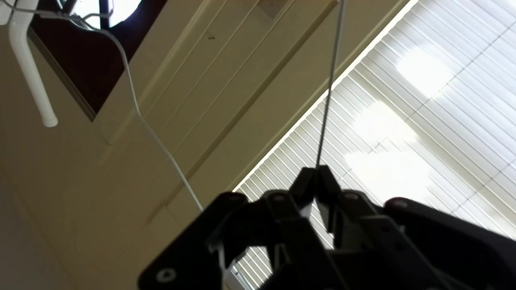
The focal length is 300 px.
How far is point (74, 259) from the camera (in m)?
1.206
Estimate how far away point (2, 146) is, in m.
1.377
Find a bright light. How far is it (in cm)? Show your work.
Position in the image: (421, 69)
Edges: (406, 54), (442, 87)
Size in pixels = sqrt((442 - 406)**2 + (87 - 54)**2) = 49 px
Physical size ~ 10.9 cm
Distance = focal length * physical size / size in pixels = 300 * 10.9 / 49 = 66.7 cm
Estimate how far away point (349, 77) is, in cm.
74.0
